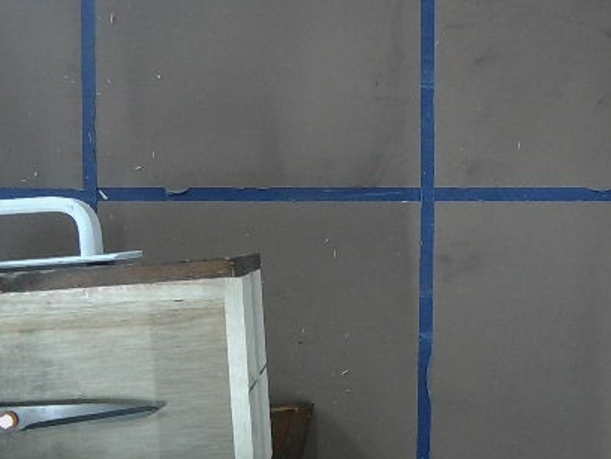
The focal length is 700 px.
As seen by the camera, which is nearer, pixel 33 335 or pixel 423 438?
pixel 33 335

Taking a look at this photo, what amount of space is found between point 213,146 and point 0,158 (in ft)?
0.498

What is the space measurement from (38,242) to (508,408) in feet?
1.186

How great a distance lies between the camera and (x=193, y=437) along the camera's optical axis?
38.7 centimetres

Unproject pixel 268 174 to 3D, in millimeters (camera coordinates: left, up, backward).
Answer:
(26, 39, -503)

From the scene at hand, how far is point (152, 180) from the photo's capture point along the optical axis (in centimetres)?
51.0

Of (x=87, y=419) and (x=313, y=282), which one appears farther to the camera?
(x=313, y=282)

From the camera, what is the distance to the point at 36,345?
0.396m

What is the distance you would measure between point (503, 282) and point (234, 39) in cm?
25.9

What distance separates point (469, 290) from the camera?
496mm

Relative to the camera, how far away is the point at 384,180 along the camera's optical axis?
49.7 cm

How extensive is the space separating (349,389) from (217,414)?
14.7 centimetres

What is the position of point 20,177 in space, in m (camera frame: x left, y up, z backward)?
(0.203, 0.037, -0.517)

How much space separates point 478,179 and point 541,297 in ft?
0.320

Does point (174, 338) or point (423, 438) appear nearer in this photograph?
point (174, 338)

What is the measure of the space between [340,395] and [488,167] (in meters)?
0.197

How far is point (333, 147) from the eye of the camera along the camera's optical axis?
499 mm

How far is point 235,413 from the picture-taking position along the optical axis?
34.0cm

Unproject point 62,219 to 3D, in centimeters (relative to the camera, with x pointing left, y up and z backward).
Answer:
(17.4, 0.7, -51.6)

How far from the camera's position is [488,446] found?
0.500 metres

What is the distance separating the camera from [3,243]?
520mm
